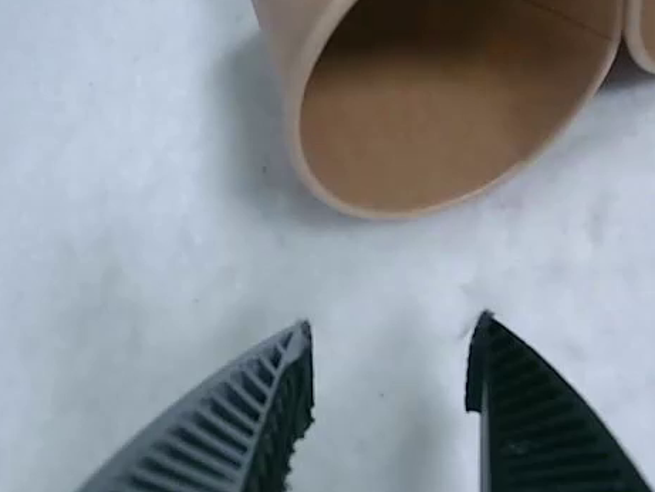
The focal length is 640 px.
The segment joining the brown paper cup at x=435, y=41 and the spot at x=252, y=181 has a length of 6 cm.
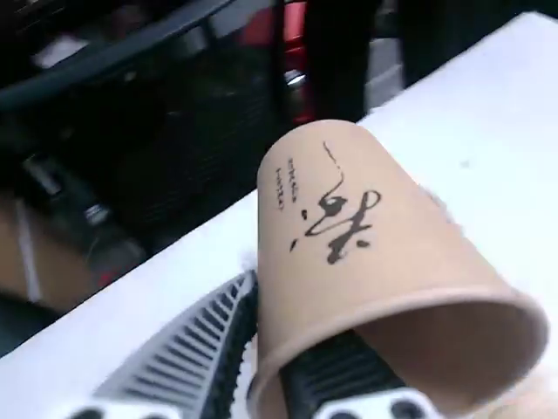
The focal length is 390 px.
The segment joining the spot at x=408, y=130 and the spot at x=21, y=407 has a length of 56 cm.
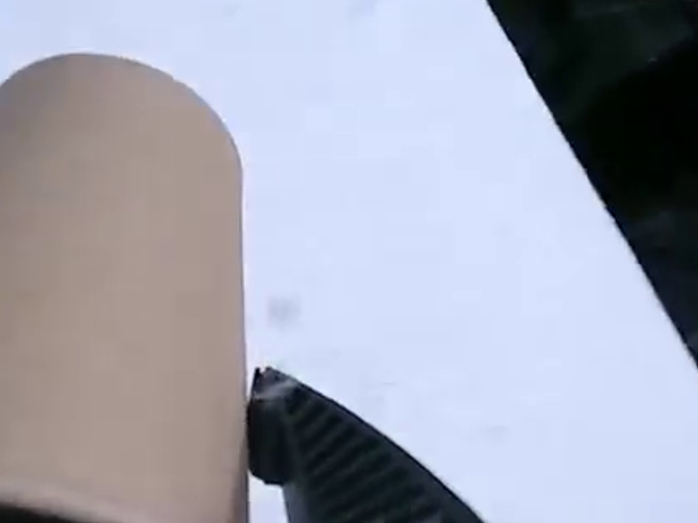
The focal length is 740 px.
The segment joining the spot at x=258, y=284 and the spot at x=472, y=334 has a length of 10 cm.
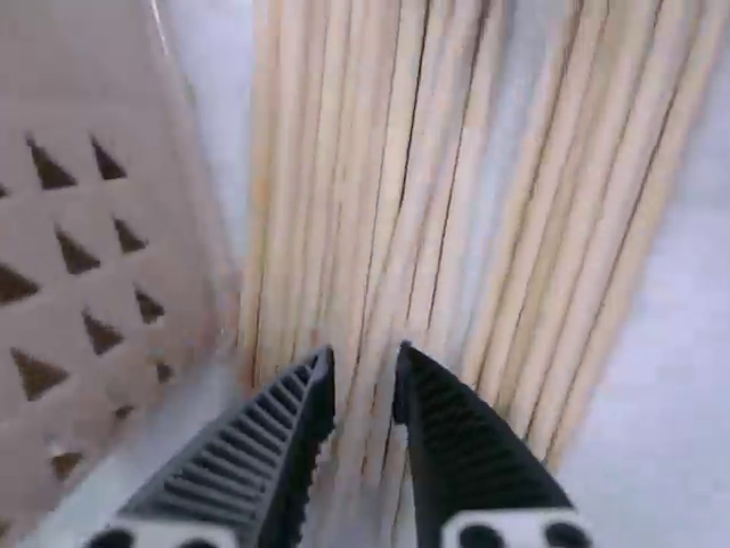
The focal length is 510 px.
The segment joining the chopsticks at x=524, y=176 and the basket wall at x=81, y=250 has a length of 10 cm.
